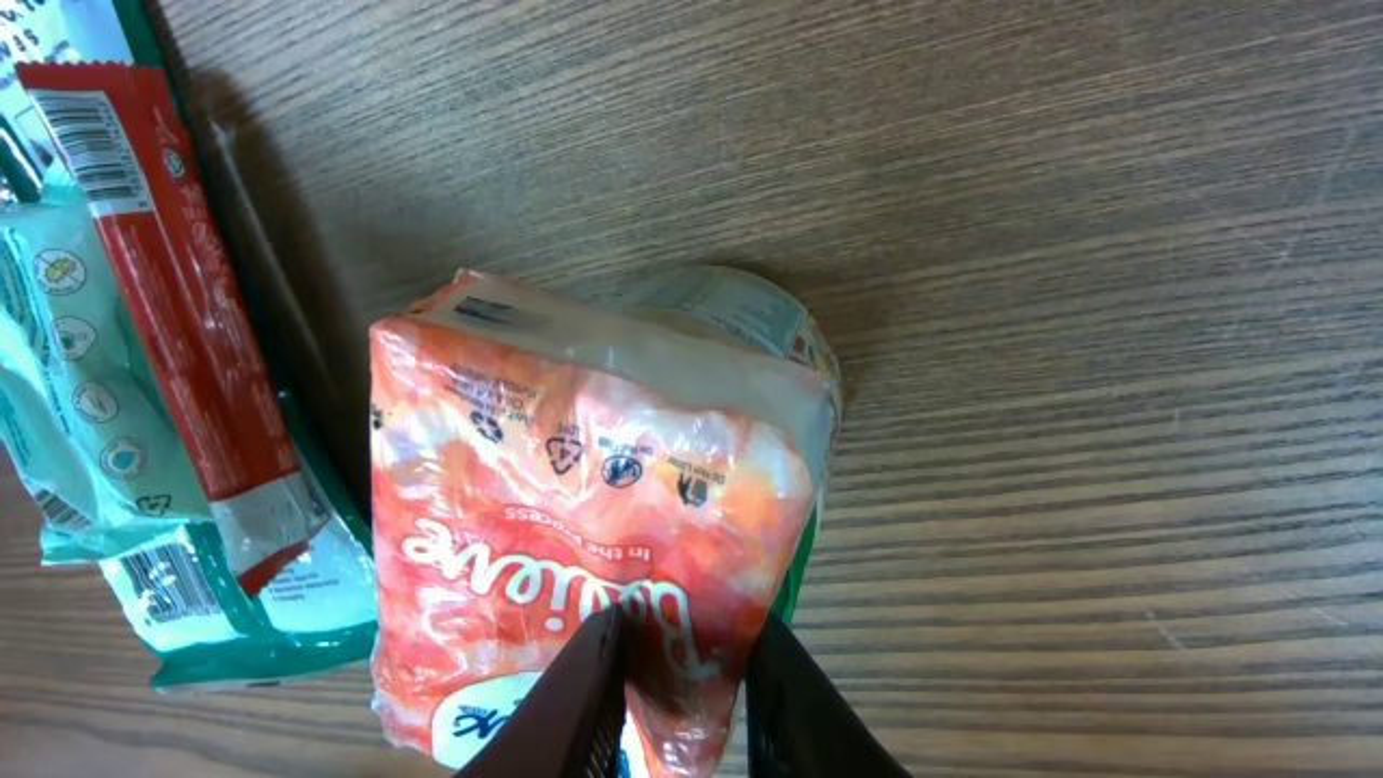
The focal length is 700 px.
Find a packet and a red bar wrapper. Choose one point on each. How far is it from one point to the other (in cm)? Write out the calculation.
Packet: at (597, 444), depth ≈ 8.1 cm
Red bar wrapper: at (117, 130), depth ≈ 18.4 cm
Offset across the image ≈ 15.9 cm
Depth offset = 18.4 − 8.1 = 10.3 cm
Straight-line distance = √(offset across the image² + depth offset²) = √(15.9² + 10.3²) = 18.9 cm
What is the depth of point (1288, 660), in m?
0.175
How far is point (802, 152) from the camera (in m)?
0.163
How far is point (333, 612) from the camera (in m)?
0.254
